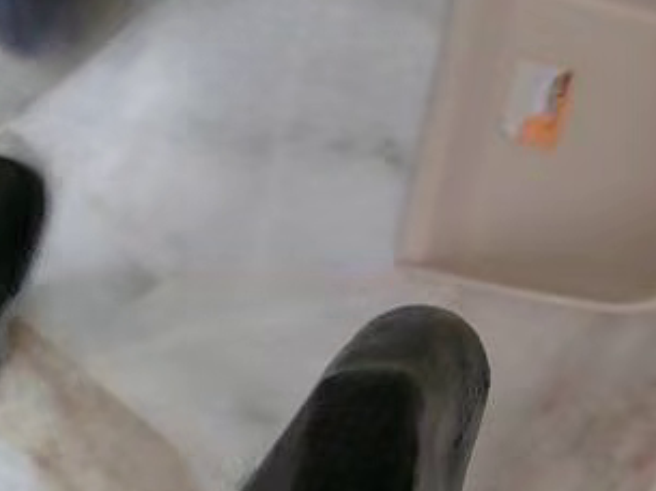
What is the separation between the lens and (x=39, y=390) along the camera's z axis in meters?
0.693

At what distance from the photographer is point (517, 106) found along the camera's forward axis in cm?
66.0

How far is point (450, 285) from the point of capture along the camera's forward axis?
2.176 ft

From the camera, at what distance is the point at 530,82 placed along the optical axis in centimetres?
66.0

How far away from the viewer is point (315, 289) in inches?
26.59

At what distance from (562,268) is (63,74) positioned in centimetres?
40.6

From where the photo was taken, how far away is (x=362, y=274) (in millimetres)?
671

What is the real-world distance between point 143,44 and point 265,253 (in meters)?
0.183

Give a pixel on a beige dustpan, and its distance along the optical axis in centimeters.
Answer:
[592, 123], 65.1 centimeters

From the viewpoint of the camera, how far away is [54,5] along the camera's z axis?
0.700m

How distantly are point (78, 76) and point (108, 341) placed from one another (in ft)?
0.661

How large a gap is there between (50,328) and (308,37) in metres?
0.294

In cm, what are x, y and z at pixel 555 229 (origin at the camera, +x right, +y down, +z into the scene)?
(17.6, -1.3, 65.3)

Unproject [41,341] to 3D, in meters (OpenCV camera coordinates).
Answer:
(-0.212, 0.073, 0.695)

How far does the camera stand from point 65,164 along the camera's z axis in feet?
2.293
